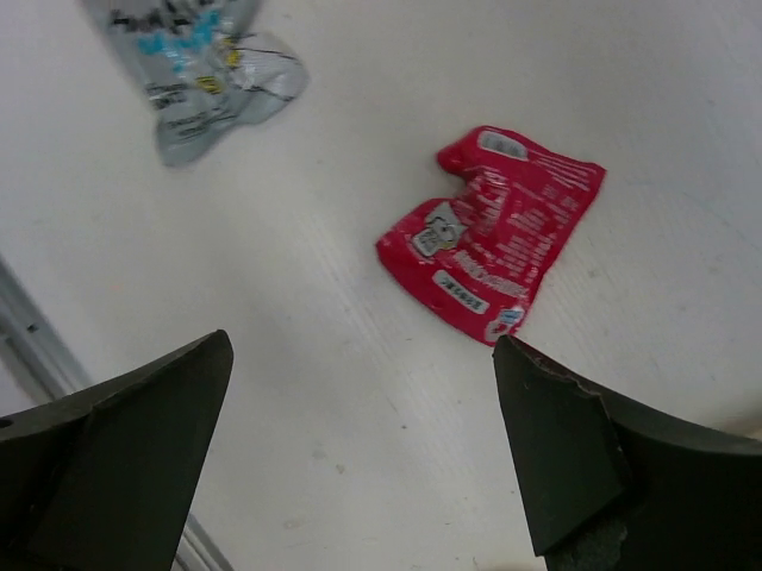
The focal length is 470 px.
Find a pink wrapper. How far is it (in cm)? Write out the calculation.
Pixel: (494, 238)
Endpoints: (433, 310), (531, 142)
Apparent span = sqrt((531 - 433)^2 + (310 - 142)^2) = 194 px
Real span ≈ 9.3 cm
Distance from the camera = focal length * real span / apparent span = 470 * 9.3 / 194 = 22.5 cm
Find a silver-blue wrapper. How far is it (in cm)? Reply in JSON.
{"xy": [197, 71], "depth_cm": 22.3}
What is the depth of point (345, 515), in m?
0.284
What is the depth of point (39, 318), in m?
0.288
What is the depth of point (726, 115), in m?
0.211
